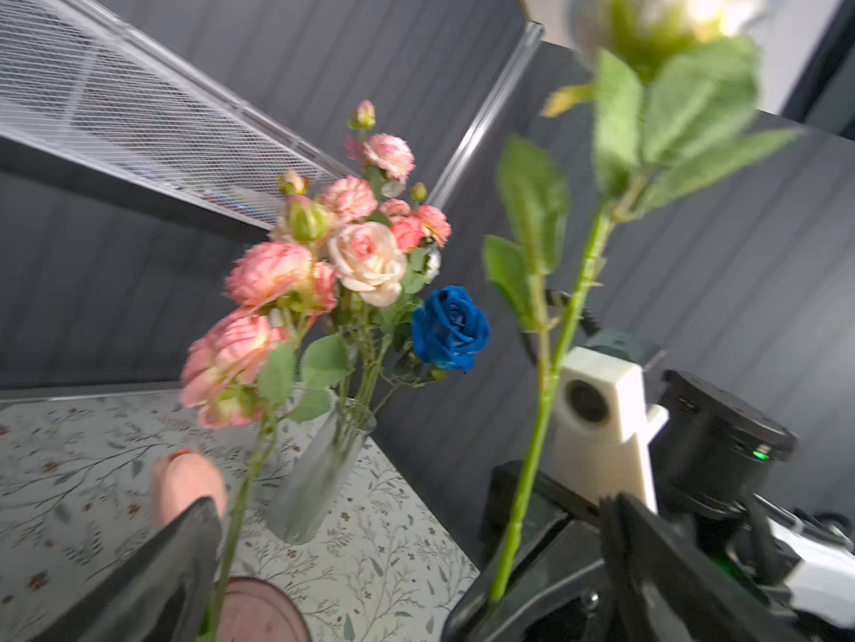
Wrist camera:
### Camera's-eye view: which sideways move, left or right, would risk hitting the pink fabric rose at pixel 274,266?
left

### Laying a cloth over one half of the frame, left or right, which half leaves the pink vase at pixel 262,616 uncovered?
right

